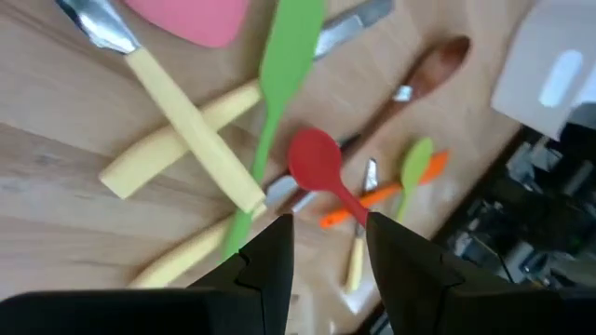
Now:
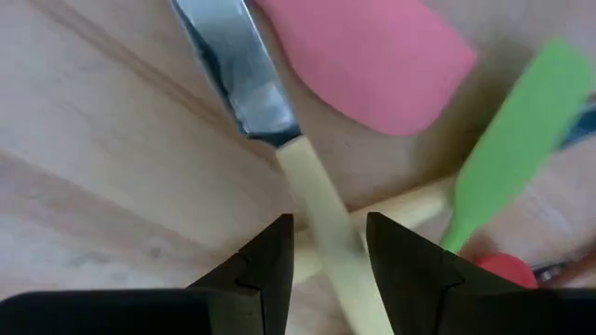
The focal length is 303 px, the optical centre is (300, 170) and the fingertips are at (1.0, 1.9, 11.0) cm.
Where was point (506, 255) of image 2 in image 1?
[318, 131]
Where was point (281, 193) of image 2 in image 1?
[136, 97]
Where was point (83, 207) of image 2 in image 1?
out of view
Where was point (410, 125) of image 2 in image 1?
[219, 37]
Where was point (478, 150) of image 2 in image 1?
[267, 50]
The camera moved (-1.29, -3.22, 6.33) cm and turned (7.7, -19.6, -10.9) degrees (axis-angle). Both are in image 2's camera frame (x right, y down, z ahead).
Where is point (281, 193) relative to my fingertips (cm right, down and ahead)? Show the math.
In image 1: (136, 97)
Lens distortion: small
Without the rotation = (136, 97) rotated by (-7.7, 19.6, 10.9) degrees = (265, 128)
Disparity in y = 128 - 193 = -65 px
Pixels from centre = 128 - 170 = -42 px
Depth = (focal length * move down - pixels from centre * move ahead) / disparity = (303 * (-3.22) - (-42) * 6.33) / (-65) = (-975.66 - (-265.86)) / (-65) = -709.8 / (-65) = 10.9 cm
Right of the camera = (x - centre x) * depth / focal length = (281 - 300) * 10.9 / 303 = -0.7 cm
Down from the camera = (y - centre y) * depth / focal length = (193 - 170) * 10.9 / 303 = 0.8 cm
Offset = (right, down, depth) - fingertips = (-0.7, 0.8, 10.9) - (1.0, 1.9, 11.0) = (-1.7, -1.1, -0.1) cm
Between the fingers? maybe
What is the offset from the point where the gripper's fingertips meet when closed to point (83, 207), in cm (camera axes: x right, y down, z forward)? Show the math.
In image 1: out of view, so can't triangulate
Depth: about 9.9 cm
Right of the camera = (x - centre x) * depth / focal length = (83 - 300) * 9.9 / 303 = -7.1 cm
Down from the camera = (y - centre y) * depth / focal length = (207 - 170) * 9.9 / 303 = 1.2 cm
Offset = (right, down, depth) - fingertips = (-7.1, 1.2, 9.9) - (1.0, 1.9, 11.0) = (-8.1, -0.7, -1.1) cm
Between the fingers? no
